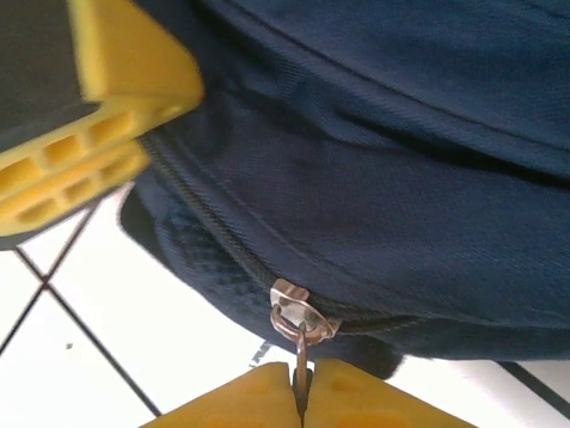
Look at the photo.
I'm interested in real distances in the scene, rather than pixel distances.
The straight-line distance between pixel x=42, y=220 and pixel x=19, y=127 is 46 mm.
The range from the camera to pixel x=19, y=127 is 87 mm.
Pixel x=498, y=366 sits 141 mm from the camera.
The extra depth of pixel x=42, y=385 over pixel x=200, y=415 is 137 mm.
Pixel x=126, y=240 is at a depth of 199 mm.
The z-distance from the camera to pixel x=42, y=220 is 127 mm.
